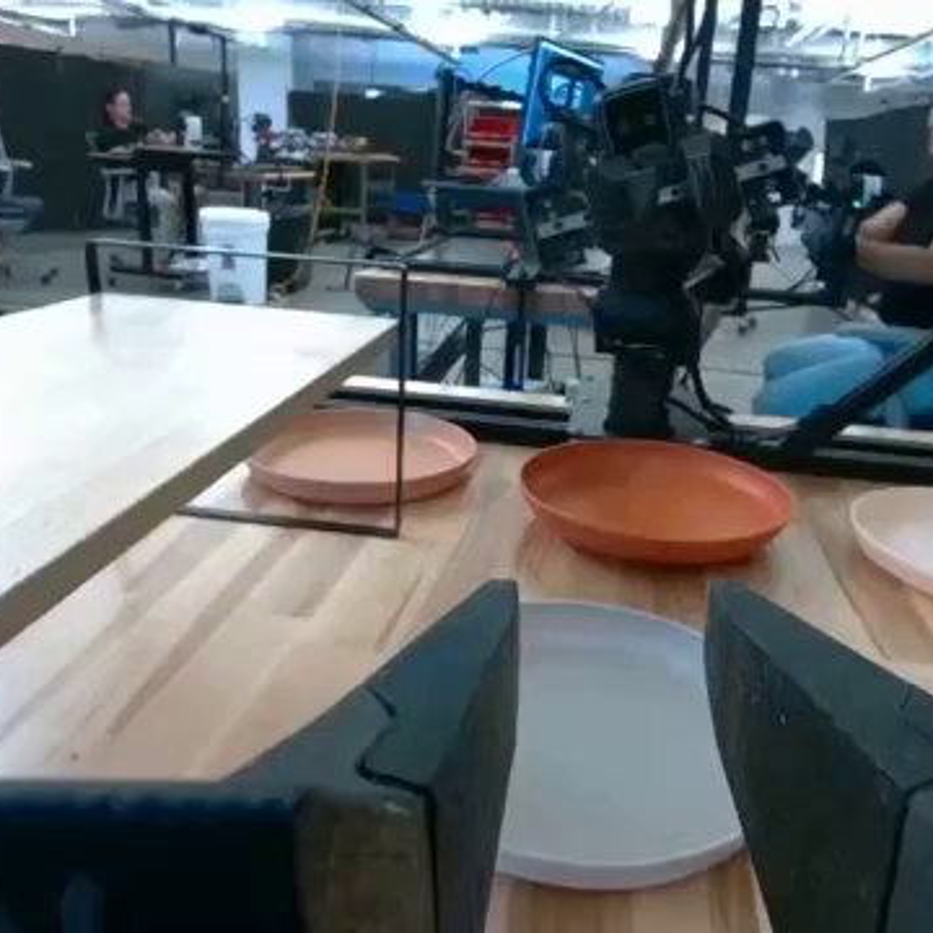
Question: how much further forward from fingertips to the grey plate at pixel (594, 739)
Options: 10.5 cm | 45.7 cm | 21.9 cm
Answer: 21.9 cm

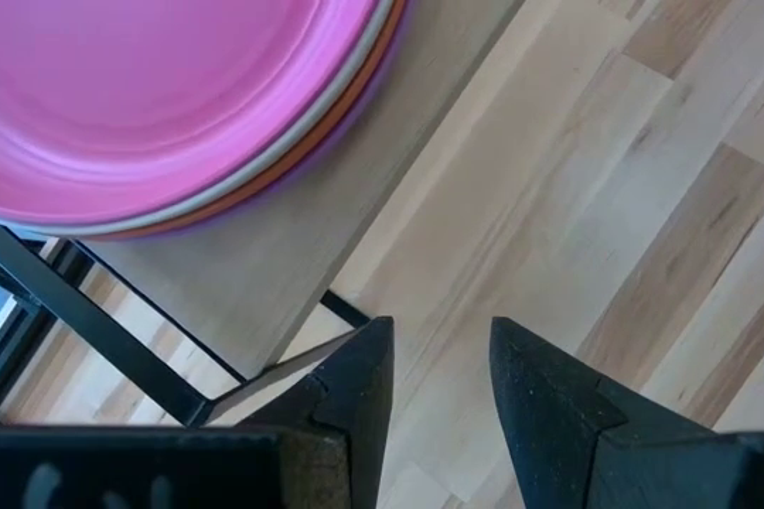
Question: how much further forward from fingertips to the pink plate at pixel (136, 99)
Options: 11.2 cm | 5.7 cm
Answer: 5.7 cm

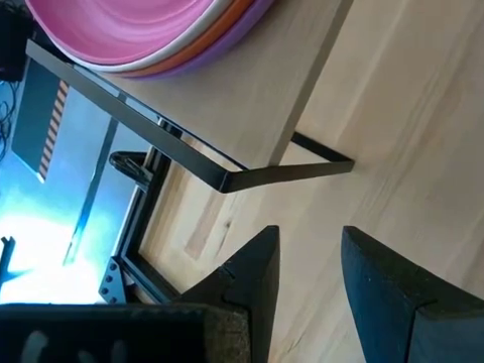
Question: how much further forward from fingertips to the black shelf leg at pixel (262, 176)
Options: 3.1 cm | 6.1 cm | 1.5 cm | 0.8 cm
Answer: 6.1 cm

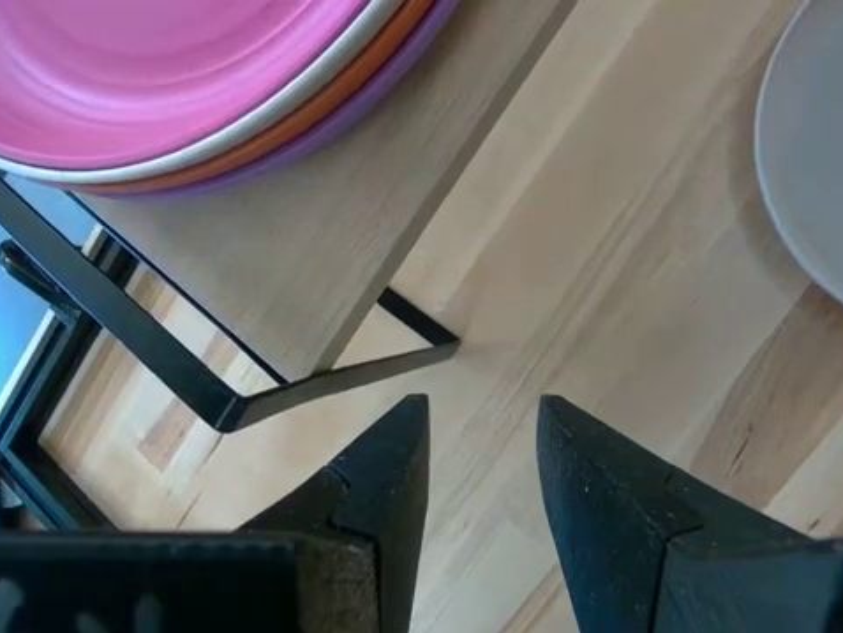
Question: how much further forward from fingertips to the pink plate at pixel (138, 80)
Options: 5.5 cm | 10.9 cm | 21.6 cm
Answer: 5.5 cm

